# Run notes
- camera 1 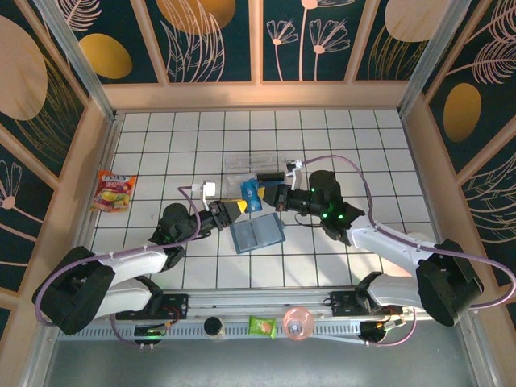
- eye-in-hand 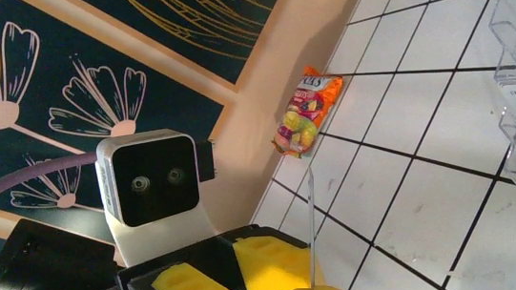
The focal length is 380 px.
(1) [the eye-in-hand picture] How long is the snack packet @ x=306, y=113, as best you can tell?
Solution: Roughly 136 mm.
